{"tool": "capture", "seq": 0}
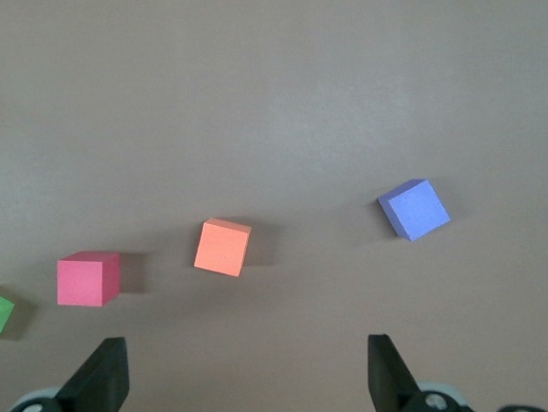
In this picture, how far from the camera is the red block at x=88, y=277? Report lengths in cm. 52.8 cm
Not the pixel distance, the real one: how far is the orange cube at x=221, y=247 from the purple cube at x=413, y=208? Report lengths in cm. 25.2 cm
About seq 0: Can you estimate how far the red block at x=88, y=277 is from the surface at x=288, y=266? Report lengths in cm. 26.9 cm
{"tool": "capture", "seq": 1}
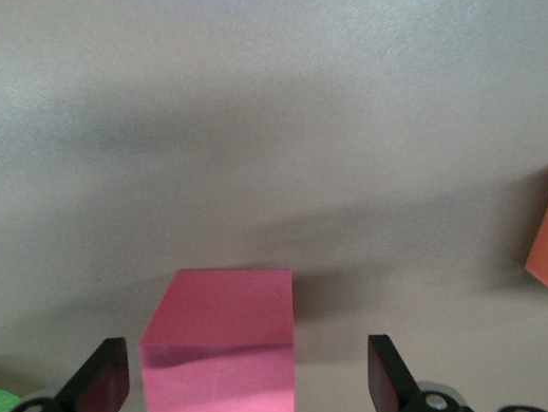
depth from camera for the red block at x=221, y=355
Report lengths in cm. 14.6 cm
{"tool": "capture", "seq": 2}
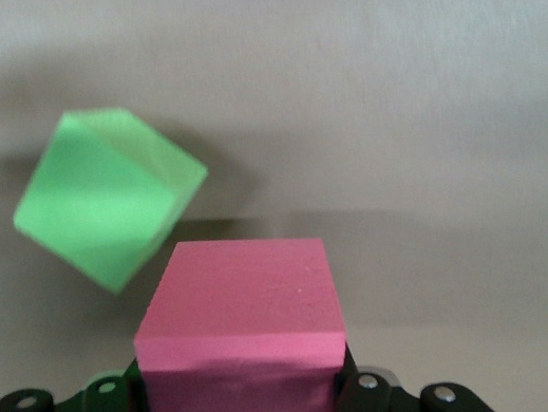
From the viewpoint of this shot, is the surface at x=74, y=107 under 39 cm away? yes
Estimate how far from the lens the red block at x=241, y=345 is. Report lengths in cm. 11.3 cm
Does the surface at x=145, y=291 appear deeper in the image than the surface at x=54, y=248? yes
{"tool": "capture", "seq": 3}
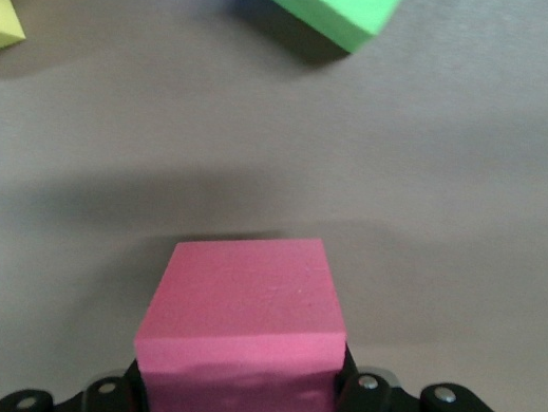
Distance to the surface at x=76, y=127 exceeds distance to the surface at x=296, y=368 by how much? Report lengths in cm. 9.7 cm
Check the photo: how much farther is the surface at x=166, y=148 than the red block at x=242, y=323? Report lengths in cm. 9.7 cm
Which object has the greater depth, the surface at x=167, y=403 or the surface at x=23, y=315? the surface at x=23, y=315
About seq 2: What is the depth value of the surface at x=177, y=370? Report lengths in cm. 11.4 cm
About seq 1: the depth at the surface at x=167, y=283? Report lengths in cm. 21.1 cm
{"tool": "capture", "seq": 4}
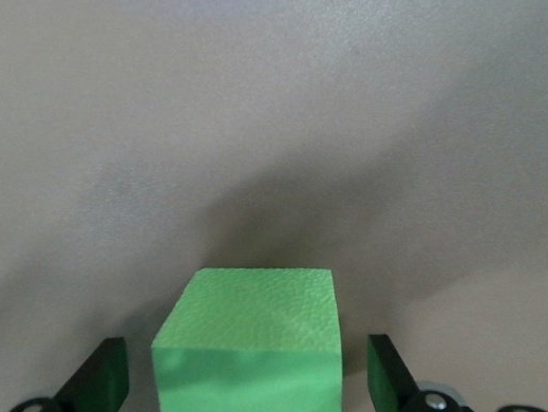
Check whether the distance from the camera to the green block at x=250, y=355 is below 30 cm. yes
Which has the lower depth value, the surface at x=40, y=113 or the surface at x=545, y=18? the surface at x=545, y=18
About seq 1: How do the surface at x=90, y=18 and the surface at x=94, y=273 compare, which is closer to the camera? the surface at x=90, y=18
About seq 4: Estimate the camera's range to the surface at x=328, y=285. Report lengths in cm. 16.5 cm
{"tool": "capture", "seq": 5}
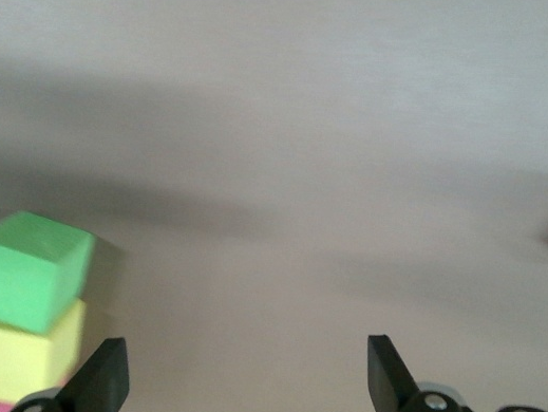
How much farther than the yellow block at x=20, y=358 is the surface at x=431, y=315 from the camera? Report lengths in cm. 8.4 cm
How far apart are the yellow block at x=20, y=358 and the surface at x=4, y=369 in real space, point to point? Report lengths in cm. 1.5 cm
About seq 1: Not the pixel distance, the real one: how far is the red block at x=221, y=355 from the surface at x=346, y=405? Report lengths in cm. 12.3 cm
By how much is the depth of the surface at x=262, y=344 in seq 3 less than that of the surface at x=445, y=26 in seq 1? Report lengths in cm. 5.7 cm
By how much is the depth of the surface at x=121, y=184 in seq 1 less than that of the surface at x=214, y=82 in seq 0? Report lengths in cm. 37.4 cm
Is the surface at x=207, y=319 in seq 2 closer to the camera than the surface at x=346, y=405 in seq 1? yes
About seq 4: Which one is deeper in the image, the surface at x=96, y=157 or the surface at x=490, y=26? the surface at x=96, y=157
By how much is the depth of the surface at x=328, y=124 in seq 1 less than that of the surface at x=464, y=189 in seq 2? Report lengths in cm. 4.5 cm
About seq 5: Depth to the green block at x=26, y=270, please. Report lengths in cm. 28.3 cm
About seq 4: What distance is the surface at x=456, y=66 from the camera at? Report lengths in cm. 15.4 cm
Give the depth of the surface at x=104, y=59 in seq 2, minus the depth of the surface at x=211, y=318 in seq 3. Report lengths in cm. 10.2 cm
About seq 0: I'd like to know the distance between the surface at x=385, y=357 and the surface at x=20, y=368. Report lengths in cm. 66.1 cm
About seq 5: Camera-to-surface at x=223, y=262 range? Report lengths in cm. 35.9 cm
